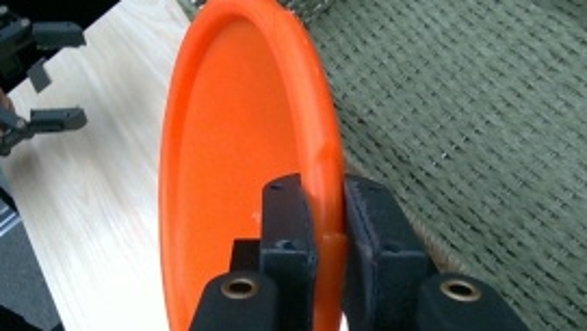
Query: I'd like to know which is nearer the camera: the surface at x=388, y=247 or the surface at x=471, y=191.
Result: Going with the surface at x=388, y=247.
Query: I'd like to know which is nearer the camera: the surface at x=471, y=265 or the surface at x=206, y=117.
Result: Going with the surface at x=206, y=117.
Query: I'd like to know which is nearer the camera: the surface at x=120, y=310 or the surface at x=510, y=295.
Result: Going with the surface at x=510, y=295.
